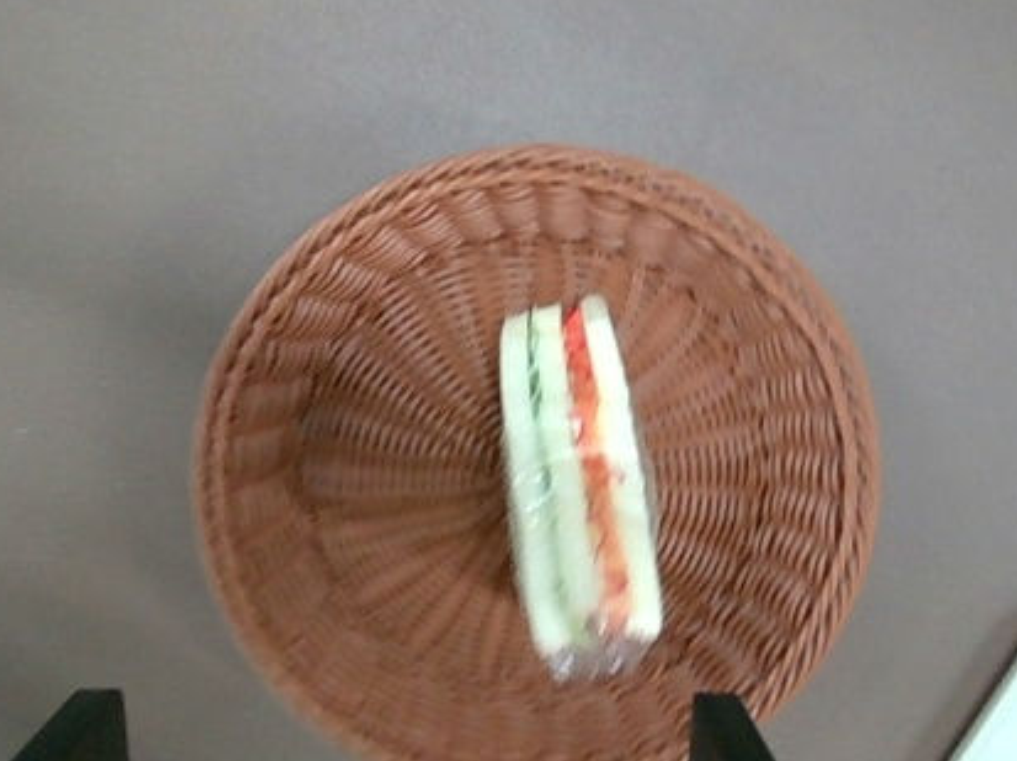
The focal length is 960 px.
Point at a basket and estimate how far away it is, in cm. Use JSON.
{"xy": [333, 533], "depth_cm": 45.7}
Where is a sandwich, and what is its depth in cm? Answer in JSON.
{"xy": [582, 488], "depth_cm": 36.3}
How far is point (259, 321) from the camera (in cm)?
39.4
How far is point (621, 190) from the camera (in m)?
0.381
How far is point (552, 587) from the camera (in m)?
0.348
